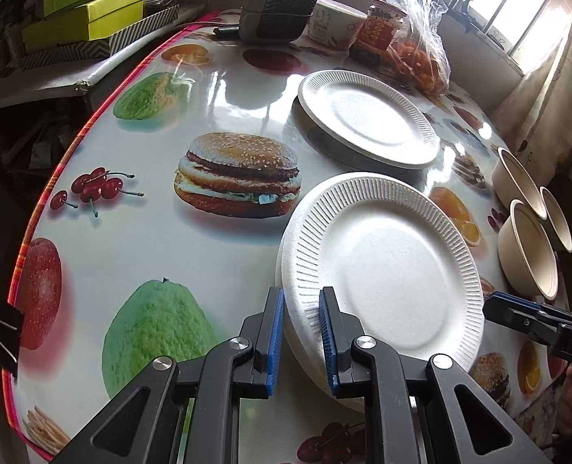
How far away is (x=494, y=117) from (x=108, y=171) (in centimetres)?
102.6

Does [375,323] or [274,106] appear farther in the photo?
[274,106]

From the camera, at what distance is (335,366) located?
0.235 ft

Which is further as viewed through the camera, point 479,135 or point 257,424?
point 479,135

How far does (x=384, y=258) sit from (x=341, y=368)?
4.28 inches

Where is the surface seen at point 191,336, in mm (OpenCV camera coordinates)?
(-53, 57, 124)

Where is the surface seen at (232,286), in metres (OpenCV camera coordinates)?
(-0.032, 0.032, 0.143)

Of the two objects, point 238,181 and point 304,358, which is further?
point 238,181

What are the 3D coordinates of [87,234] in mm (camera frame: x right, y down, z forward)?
(-134, 2, 132)

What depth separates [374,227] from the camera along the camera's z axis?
0.173 metres

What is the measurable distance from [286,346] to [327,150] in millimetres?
166

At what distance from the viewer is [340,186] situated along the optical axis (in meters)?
0.165

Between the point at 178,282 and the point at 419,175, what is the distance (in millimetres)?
246

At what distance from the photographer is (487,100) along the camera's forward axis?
57.0 centimetres

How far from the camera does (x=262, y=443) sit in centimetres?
10.1

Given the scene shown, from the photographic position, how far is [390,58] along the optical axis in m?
0.372

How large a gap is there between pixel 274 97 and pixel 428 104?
305mm

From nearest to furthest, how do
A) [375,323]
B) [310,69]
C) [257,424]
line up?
[257,424] < [375,323] < [310,69]

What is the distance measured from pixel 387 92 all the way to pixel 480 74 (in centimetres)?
61.6

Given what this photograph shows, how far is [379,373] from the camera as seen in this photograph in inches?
2.45

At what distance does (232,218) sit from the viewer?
16.4 cm

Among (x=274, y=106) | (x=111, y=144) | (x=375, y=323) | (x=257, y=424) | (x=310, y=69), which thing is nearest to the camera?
(x=257, y=424)

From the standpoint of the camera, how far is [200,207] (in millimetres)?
162
